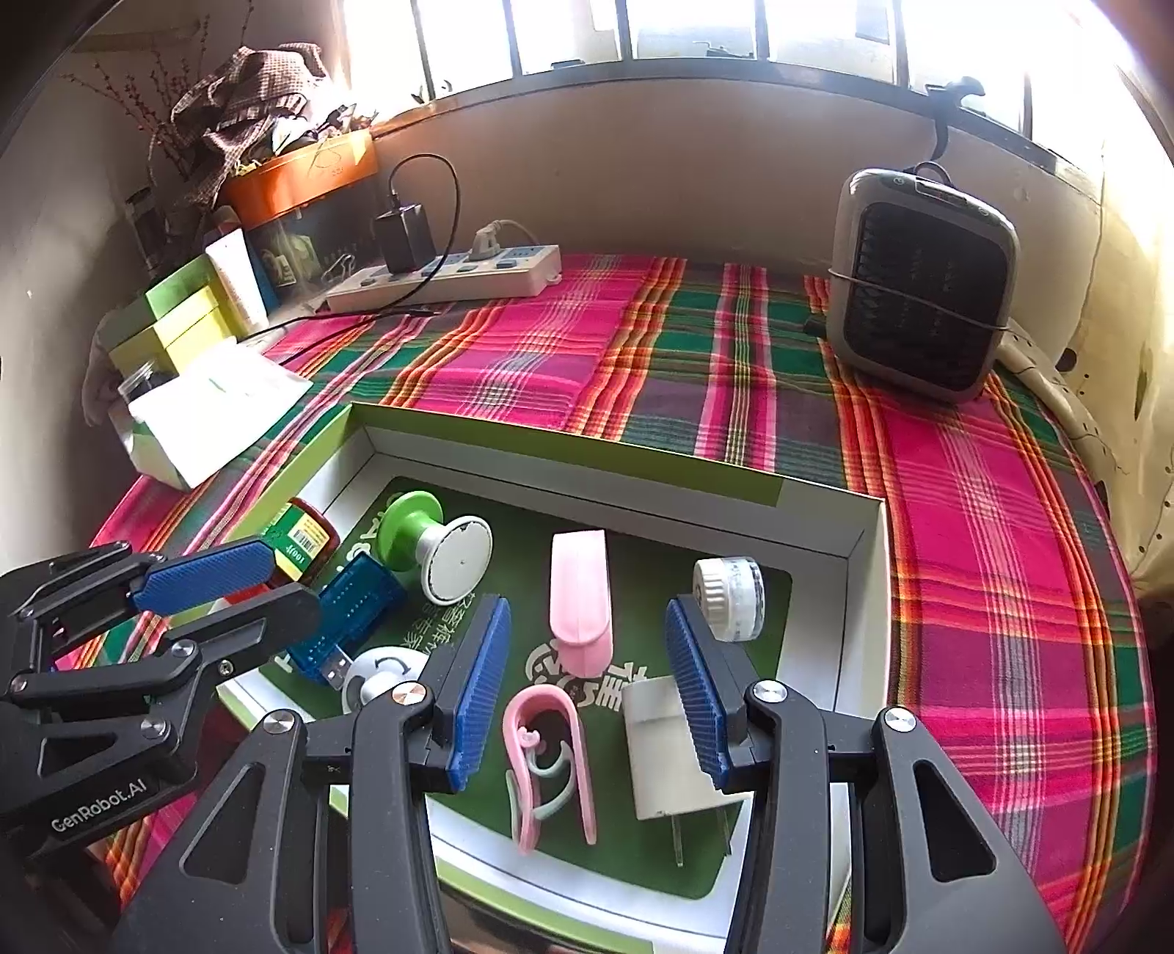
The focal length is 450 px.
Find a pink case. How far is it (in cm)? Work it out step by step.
Pixel: (582, 599)
Edge pixels: (549, 605), (611, 603)
Span in the image = √((611 − 549)² + (605 − 603)²) = 62 px
Physical span ≈ 1.9 cm
Depth = focal length × physical span ÷ span in the image = 450 × 1.9 ÷ 62 = 13.8 cm
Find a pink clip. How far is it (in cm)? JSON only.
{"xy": [551, 764], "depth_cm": 11.4}
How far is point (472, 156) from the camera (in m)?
0.44
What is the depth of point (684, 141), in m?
0.34
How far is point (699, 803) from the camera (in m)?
0.09
